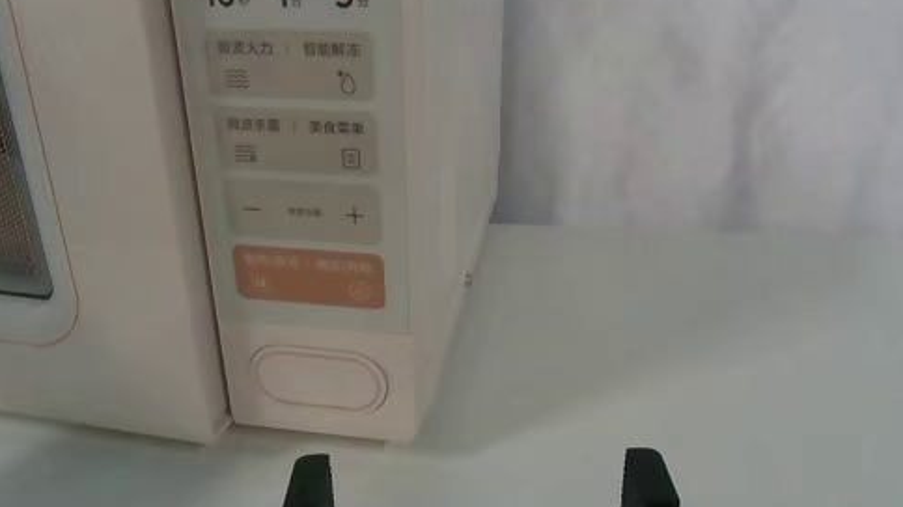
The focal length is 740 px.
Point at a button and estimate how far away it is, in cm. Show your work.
Location: (323, 379)
Edges: (253, 372), (387, 384)
Size in pixels = sqrt((387 - 253)^2 + (384 - 372)^2) = 135 px
Real size ≈ 5.6 cm
Depth = focal length * real size / size in pixels = 740 * 5.6 / 135 = 30.7 cm
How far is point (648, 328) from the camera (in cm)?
41.0
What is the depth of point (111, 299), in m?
0.301
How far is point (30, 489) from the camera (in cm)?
29.6
